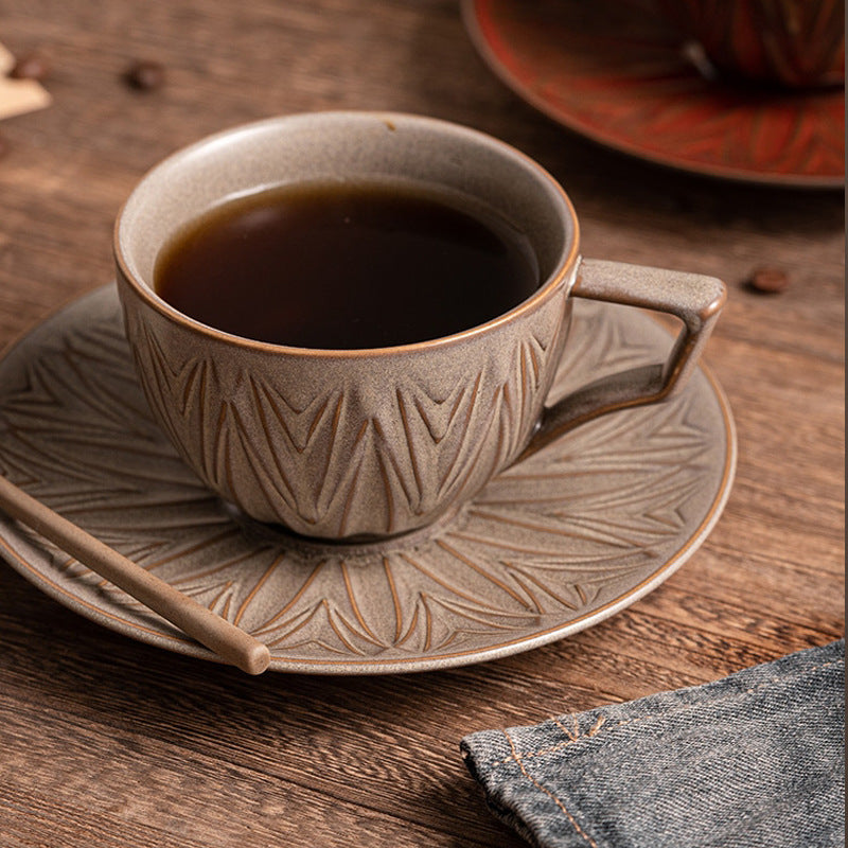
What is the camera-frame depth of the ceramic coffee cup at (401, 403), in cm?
68.9
